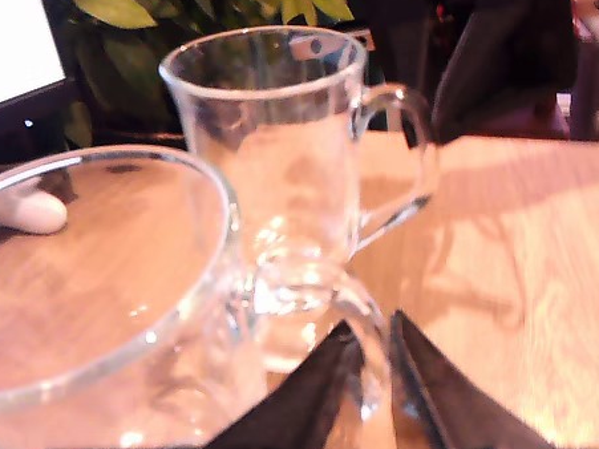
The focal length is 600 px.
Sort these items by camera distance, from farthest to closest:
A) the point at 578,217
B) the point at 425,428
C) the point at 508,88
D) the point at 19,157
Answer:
the point at 19,157
the point at 578,217
the point at 508,88
the point at 425,428

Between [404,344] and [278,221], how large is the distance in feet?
0.269

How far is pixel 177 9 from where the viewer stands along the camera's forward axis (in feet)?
1.715

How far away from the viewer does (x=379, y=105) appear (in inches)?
7.65

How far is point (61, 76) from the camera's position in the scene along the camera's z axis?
429 millimetres

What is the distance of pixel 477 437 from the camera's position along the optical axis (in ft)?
0.264

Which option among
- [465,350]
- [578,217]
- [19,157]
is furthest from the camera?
[19,157]

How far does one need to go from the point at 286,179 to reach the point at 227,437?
0.339ft

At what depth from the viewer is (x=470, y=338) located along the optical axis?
1.150ft

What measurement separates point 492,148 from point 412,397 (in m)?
0.552

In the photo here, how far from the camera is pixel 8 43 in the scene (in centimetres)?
39.0

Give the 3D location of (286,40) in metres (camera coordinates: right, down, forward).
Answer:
(-0.005, -0.065, 0.210)

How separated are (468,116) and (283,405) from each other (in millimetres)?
143

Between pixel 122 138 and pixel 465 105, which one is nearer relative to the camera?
pixel 465 105

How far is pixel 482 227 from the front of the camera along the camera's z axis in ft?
1.520

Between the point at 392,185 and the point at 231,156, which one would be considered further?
the point at 392,185

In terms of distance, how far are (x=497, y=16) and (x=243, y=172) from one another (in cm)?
11.0

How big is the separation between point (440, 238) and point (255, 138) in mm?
309

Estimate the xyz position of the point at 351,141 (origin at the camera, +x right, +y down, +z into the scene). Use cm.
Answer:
(1.7, -2.7, 19.1)

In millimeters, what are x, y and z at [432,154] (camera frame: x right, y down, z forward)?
(44, -23, 197)

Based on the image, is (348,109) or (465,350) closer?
(348,109)

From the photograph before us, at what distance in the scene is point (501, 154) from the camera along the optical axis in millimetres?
590

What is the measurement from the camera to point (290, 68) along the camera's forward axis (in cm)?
21.0
